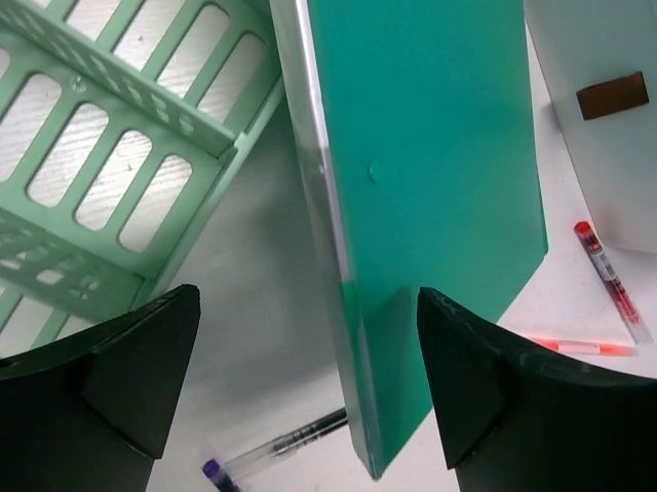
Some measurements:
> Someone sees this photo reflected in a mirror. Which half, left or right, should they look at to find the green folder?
left
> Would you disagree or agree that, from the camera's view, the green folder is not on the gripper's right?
disagree
